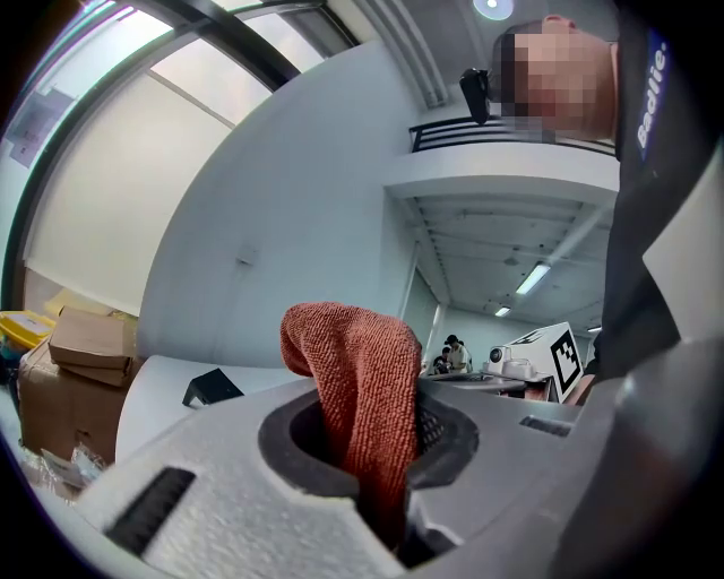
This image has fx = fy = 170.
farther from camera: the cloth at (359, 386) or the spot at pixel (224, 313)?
The spot at pixel (224, 313).
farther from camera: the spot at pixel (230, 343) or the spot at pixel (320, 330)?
The spot at pixel (230, 343).
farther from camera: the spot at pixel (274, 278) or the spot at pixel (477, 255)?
The spot at pixel (477, 255).
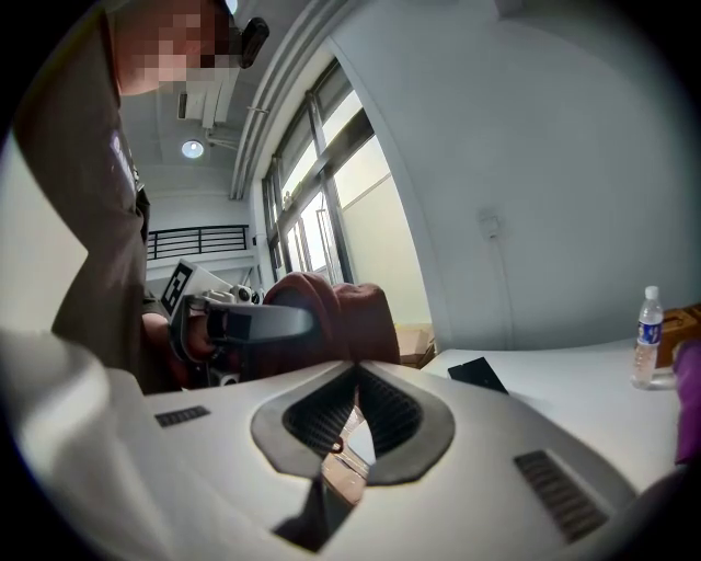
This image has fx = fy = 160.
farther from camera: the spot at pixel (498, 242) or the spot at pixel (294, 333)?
The spot at pixel (498, 242).
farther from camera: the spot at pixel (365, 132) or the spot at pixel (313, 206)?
The spot at pixel (313, 206).
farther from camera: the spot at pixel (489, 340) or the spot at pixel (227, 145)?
The spot at pixel (227, 145).
